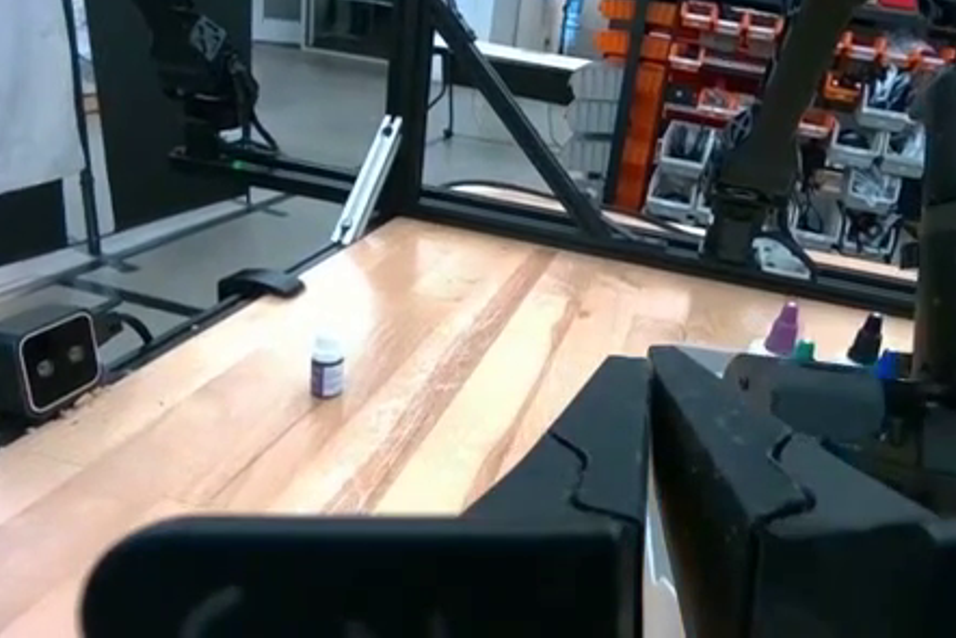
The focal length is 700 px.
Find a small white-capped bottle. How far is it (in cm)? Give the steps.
Location: (327, 353)
Opposite edges: (327, 336), (327, 396)
Size in the image = 396 - 336 = 60 px
Real size: about 3.7 cm
Depth = focal length * real size / size in the image = 700 * 3.7 / 60 = 43.2 cm
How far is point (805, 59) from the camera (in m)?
0.562
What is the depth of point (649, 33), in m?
2.501
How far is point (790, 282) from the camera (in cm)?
71.2
